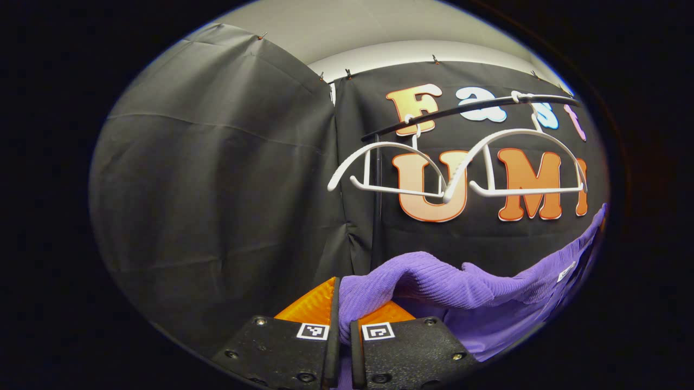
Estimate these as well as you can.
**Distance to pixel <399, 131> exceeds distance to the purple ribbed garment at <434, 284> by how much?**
Around 613 mm.

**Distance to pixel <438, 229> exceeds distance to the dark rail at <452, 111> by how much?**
Around 349 mm.

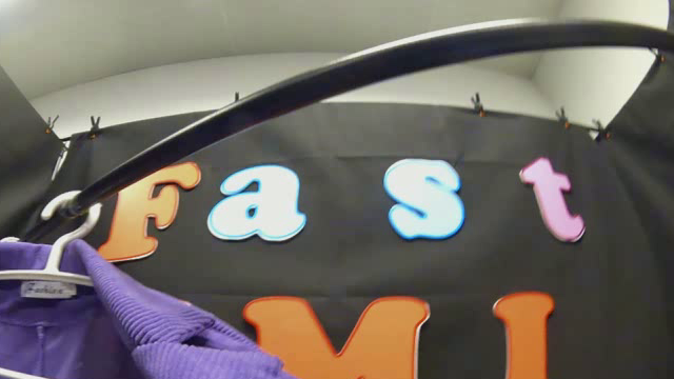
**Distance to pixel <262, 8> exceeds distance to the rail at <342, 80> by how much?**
Around 1793 mm.

